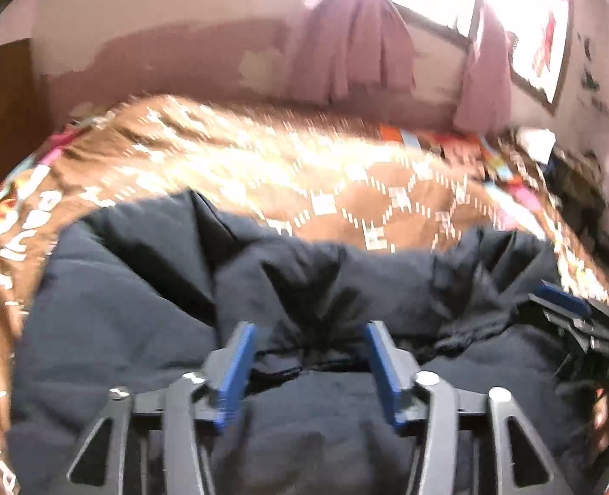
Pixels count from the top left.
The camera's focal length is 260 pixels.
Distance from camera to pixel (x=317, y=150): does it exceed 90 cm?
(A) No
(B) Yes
A
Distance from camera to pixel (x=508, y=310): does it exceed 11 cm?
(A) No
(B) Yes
B
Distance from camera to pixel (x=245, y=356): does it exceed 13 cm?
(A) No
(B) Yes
A
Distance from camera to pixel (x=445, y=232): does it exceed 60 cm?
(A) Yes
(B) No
B
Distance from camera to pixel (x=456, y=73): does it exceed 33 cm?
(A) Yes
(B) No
A
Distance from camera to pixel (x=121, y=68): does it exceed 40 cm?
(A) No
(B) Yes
B
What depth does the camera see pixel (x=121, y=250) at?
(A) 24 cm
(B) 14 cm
B
